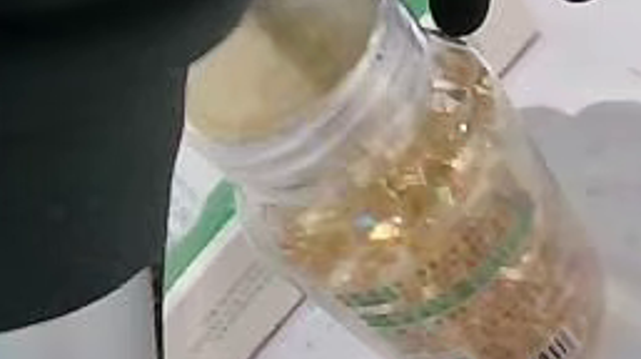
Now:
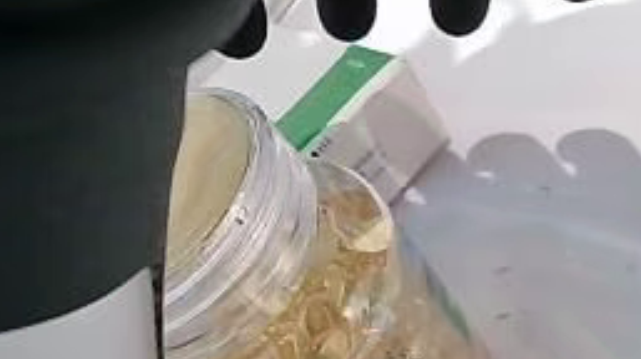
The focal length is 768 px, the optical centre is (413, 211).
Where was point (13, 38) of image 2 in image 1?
on the gripper
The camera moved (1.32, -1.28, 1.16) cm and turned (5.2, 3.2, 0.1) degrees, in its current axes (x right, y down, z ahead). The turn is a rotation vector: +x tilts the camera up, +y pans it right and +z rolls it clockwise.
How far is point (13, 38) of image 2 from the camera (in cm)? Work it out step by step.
Match in image 1: it moves with the camera, so can't triangulate
Estimated depth ≈ 4.8 cm
